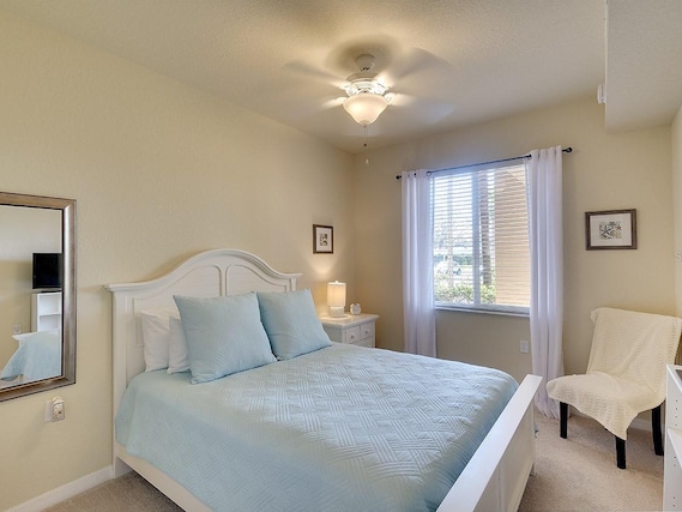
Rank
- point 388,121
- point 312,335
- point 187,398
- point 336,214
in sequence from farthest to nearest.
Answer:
point 336,214
point 388,121
point 312,335
point 187,398

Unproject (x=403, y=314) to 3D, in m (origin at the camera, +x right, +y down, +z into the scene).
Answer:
(0.69, 0.65, 3.96)

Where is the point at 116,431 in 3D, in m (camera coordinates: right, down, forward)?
(-1.37, 1.07, 2.22)

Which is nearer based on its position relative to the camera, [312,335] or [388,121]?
[312,335]

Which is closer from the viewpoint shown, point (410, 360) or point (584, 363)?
point (410, 360)

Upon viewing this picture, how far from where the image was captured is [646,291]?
271cm

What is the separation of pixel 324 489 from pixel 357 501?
13cm

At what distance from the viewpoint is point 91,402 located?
7.20 ft

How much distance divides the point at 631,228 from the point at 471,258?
1.25m

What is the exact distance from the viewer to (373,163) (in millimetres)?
4189

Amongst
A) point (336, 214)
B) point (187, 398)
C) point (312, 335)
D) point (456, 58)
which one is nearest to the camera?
point (187, 398)

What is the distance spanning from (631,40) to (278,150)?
103 inches

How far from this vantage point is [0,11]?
6.19ft

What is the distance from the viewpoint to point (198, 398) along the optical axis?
1.80 meters

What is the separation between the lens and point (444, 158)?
365 centimetres

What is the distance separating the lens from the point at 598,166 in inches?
113

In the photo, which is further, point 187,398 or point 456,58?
point 456,58

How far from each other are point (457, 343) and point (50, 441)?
3191mm

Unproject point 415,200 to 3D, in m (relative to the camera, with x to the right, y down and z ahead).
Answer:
(0.78, -0.57, 3.72)

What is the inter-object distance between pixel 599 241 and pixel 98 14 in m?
3.69

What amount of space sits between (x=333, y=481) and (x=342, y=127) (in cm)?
308

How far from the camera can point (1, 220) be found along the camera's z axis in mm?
1879

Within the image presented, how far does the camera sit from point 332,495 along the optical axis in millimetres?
1176
